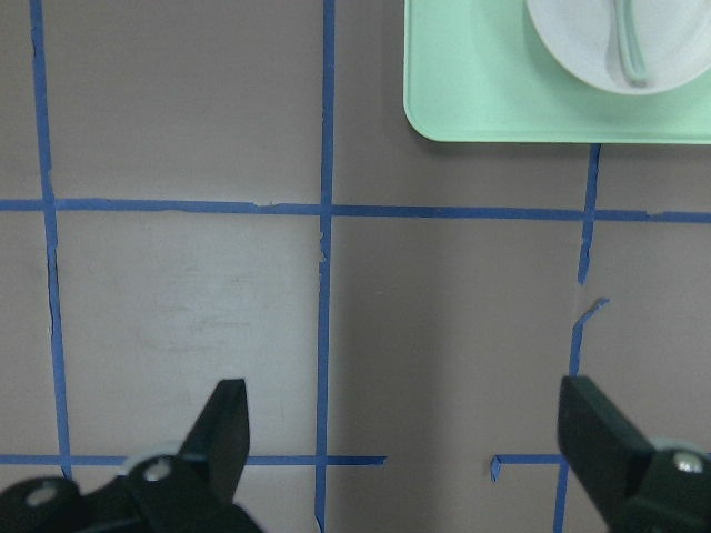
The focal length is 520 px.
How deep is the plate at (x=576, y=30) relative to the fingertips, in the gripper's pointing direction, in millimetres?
Roughly 320 millimetres.
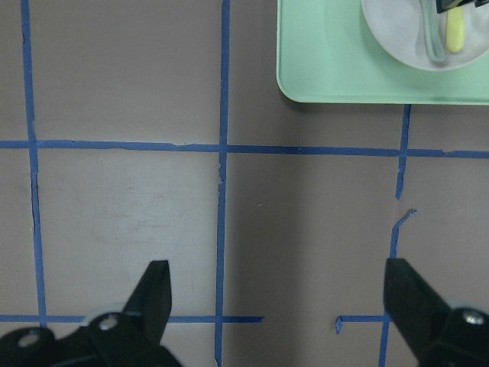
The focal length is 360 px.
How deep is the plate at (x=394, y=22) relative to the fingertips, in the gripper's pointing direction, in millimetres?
Roughly 322 millimetres.
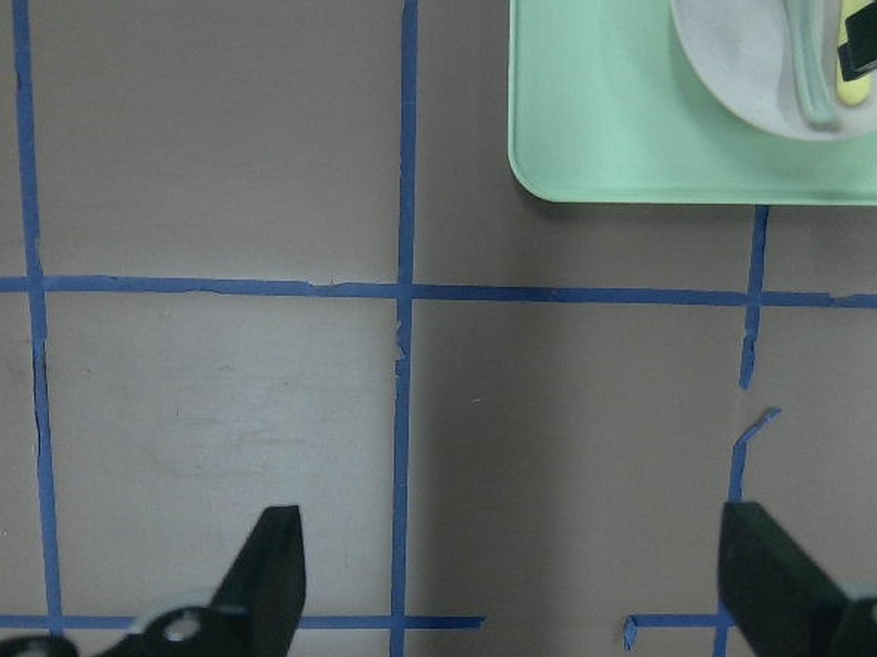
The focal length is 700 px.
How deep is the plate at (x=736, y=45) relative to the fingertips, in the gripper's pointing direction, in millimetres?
Roughly 324 millimetres.
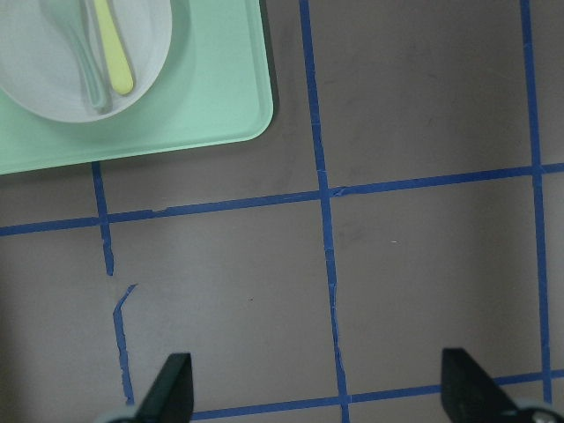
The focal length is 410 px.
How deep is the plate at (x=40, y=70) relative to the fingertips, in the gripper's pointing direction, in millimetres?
Roughly 281 millimetres.
